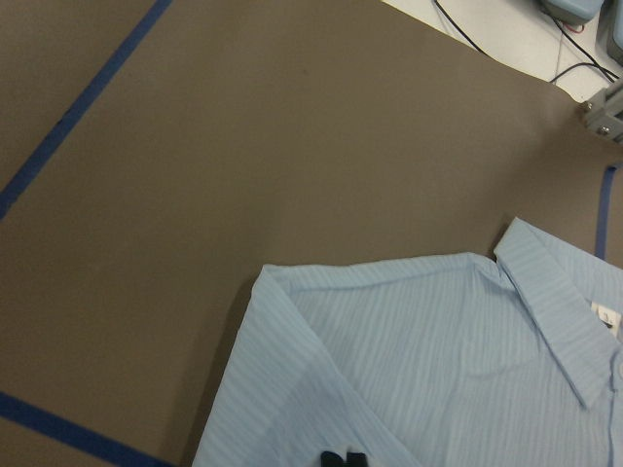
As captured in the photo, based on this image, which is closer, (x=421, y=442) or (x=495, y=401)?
(x=421, y=442)

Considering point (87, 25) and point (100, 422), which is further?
point (87, 25)

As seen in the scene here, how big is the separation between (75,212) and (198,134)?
94mm

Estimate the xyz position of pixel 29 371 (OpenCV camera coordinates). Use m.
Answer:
(-0.147, 0.071, 0.235)

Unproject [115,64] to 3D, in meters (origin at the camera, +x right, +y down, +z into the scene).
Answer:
(-0.138, -0.120, 0.317)

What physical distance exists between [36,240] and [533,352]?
32.9 cm

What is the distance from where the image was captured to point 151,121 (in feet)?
1.012

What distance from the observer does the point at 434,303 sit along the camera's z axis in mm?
313

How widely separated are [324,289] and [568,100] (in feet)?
1.029

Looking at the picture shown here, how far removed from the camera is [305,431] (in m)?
0.258

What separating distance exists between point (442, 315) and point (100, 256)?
222mm

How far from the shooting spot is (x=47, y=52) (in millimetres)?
307

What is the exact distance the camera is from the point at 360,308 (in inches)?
11.67

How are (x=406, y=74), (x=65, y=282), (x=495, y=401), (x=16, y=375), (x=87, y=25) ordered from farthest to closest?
(x=406, y=74)
(x=87, y=25)
(x=495, y=401)
(x=65, y=282)
(x=16, y=375)

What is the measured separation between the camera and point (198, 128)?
0.316m

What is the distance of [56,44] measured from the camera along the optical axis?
1.022 ft

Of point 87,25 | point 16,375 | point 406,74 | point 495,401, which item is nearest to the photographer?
point 16,375

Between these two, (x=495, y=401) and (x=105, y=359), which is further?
(x=495, y=401)

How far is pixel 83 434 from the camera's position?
0.758 feet

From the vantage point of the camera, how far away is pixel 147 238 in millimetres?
278

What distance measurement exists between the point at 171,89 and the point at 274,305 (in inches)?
6.76

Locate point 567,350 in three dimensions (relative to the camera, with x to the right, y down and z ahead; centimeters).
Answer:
(18.4, 8.3, 32.5)

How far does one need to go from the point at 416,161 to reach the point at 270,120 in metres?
0.118
